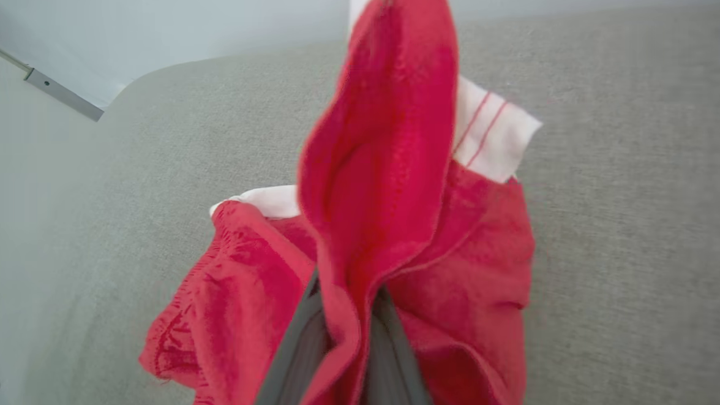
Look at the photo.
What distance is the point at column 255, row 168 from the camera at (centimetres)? 22.8 centimetres.
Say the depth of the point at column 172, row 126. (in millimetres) 317 millimetres.
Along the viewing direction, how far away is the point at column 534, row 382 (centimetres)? 11.8 centimetres.
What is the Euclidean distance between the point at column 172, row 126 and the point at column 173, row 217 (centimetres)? 13.0 centimetres.
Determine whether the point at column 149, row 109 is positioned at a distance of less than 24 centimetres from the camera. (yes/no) No.
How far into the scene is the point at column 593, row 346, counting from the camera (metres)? 0.117 metres.
